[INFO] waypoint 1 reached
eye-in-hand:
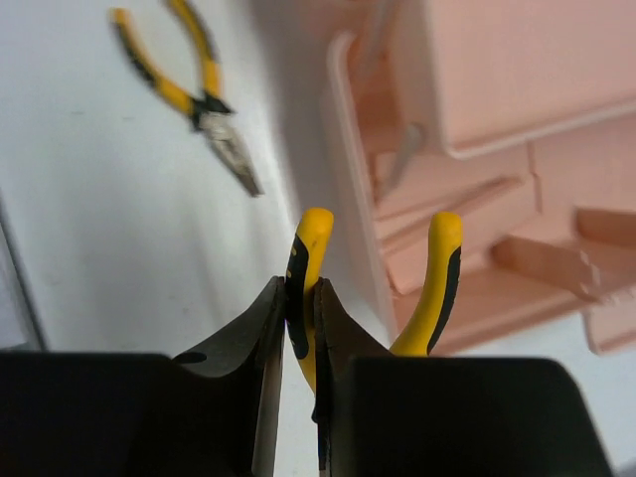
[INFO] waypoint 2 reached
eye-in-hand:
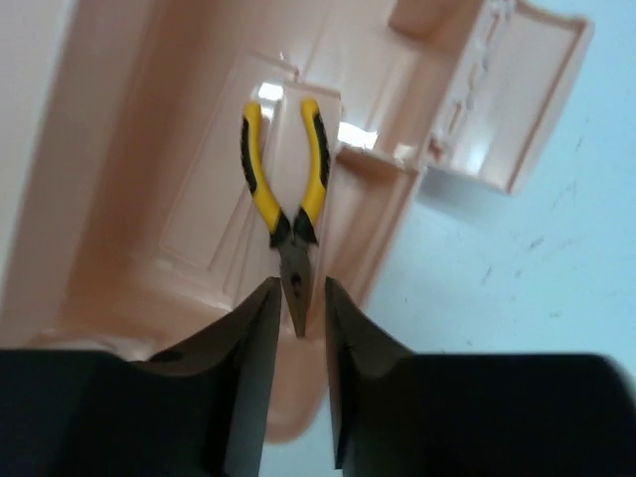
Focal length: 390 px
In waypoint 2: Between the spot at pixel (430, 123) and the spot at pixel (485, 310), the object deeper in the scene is the spot at pixel (485, 310).
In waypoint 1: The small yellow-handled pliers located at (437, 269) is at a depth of 14.3 centimetres.
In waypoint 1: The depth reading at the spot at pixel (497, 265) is 36.9 centimetres.
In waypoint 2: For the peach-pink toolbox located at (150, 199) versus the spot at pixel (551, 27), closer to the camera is the spot at pixel (551, 27).
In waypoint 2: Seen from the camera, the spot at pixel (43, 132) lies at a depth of 13.2 centimetres.
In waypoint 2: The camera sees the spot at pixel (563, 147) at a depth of 28.7 centimetres.
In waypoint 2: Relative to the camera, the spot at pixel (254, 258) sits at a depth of 28.7 centimetres.
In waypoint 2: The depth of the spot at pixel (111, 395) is 3.8 centimetres.
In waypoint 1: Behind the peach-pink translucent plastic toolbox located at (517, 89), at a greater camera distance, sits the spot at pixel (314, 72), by 10.7 centimetres.
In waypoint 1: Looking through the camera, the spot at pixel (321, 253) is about 13.7 centimetres away.
